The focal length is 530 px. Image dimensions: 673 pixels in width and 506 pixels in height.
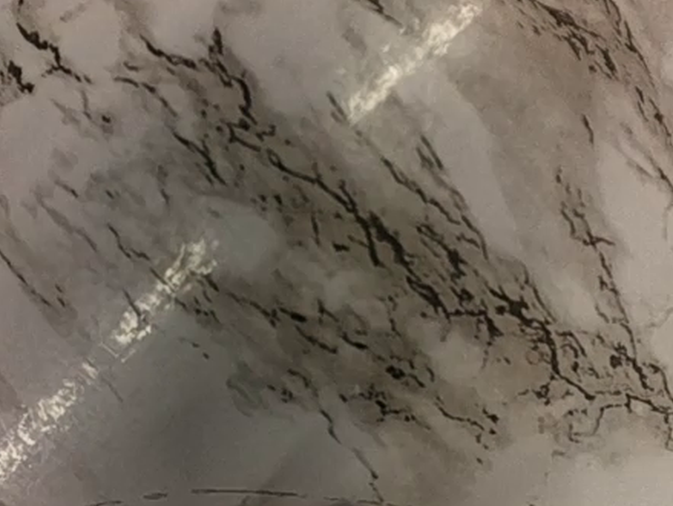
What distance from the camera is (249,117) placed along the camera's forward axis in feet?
0.26

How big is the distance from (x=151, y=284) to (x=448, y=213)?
0.161 feet

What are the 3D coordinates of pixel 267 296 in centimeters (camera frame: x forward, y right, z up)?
(8.4, -1.1, -0.7)

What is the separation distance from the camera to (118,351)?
83mm

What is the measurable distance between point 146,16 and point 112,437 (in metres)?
0.07

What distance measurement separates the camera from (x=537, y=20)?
0.257 feet

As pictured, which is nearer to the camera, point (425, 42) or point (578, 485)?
point (425, 42)

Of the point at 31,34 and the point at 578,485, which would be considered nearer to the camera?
the point at 31,34

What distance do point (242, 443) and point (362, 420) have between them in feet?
0.07

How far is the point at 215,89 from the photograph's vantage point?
7.6 centimetres

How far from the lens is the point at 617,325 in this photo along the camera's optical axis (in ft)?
0.30

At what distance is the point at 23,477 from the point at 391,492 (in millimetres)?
74

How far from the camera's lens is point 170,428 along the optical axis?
0.286ft

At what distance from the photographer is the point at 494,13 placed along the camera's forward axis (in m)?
0.08

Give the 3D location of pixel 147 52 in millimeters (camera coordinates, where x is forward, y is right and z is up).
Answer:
(74, -29, 31)

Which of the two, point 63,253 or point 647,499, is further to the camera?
point 647,499

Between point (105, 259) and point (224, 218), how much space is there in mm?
21

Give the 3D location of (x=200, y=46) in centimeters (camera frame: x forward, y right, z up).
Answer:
(7.5, -2.0, 3.2)

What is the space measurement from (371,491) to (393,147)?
0.205 ft

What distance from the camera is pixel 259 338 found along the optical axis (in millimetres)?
85

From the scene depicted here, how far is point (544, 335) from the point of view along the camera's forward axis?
9.0 cm
